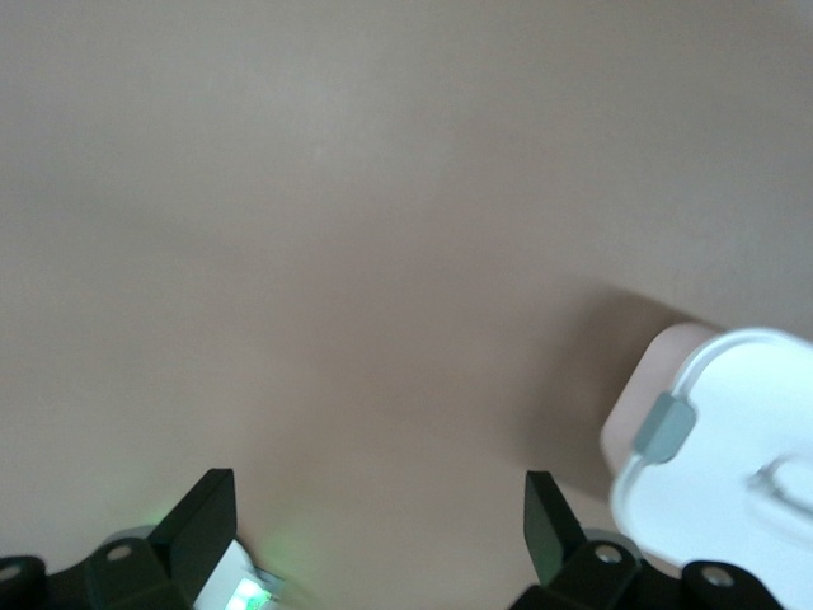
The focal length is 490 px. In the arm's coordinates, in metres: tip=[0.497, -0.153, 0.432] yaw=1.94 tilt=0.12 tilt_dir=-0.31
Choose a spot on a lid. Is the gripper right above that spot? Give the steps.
Lid: pixel (713, 486)
Spot straight below the gripper: (428, 297)
Gap right in the picture ~ 0.268 m
Gap up in the picture ~ -0.160 m
Picture right, in the arm's axes = (cos(yaw), sin(yaw)) = (cos(1.94), sin(1.94)) = (-0.361, 0.933)
Picture up, in the arm's axes = (-sin(yaw), cos(yaw)) = (-0.933, -0.361)
Move = gap right * picture right + gap up * picture up = 0.268 * (-0.361, 0.933) + (-0.160) * (-0.933, -0.361) = (0.053, 0.308) m
Target = tip + move = (0.497, -0.153) + (0.053, 0.308) = (0.550, 0.155) m
Distance to move = sqrt(0.053**2 + 0.308**2) = 0.313 m
Lined up (within 0.02 m)? 0.313 >= 0.02, so no
